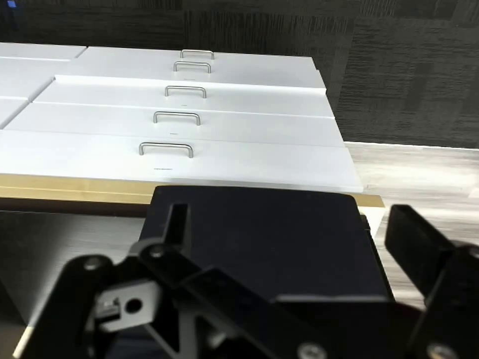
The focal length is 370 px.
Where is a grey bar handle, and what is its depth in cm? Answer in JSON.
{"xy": [169, 88], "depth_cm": 100.9}
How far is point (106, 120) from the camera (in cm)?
88.2
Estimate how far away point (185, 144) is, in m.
0.762
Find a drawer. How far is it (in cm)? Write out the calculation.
Pixel: (47, 117)
Opposite edges: (15, 117), (339, 133)
Size in pixels = sqrt((339 - 15)^2 + (133 - 117)^2) = 324 px
Actual size: about 77.5 cm
Distance from the camera = focal length * actual size / size in pixels = 370 * 77.5 / 324 = 88.5 cm
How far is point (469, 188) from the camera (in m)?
1.762
